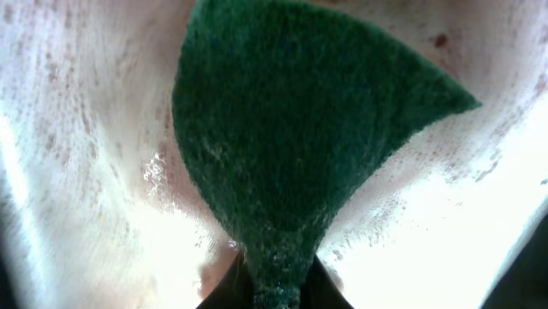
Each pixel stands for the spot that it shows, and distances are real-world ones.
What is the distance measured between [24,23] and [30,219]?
0.062 meters

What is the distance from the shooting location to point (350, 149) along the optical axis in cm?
6.6

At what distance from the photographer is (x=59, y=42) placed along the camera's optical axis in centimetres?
7.0

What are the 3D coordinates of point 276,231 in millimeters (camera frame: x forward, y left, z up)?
(68, 0, -18)

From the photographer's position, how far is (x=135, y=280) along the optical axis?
4.14 inches

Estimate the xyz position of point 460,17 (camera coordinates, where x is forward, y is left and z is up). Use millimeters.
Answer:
(67, -45, 33)

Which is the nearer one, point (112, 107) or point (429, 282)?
point (112, 107)

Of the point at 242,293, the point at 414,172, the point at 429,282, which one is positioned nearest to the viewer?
the point at 242,293

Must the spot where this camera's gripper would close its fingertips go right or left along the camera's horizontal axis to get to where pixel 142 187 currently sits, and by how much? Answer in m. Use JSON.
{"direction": "left", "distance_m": 0.041}

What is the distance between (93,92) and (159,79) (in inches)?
0.78

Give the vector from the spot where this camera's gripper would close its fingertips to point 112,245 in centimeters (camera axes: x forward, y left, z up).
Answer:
(0.3, 5.7, 0.2)

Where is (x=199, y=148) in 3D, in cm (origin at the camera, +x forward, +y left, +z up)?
(6.8, 1.9, 0.2)

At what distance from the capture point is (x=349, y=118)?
6.4 centimetres

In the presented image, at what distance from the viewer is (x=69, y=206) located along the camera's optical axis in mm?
90

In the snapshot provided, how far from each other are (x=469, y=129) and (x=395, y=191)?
27 millimetres

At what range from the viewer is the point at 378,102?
0.211 feet

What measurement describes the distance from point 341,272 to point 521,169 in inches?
2.62

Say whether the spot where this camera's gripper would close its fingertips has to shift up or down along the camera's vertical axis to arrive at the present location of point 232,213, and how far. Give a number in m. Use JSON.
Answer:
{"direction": "up", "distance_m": 0.019}

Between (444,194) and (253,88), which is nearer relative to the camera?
(253,88)

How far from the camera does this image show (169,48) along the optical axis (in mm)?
69

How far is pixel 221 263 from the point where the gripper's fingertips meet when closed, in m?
0.020

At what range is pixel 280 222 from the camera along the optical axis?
6.7 cm

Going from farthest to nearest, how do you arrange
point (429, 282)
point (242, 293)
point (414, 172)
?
point (429, 282)
point (414, 172)
point (242, 293)

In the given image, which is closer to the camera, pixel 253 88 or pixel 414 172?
pixel 253 88

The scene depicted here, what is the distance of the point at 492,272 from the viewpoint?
0.333 feet

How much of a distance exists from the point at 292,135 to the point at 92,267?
0.093 m

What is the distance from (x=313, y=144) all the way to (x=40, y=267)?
0.109 m
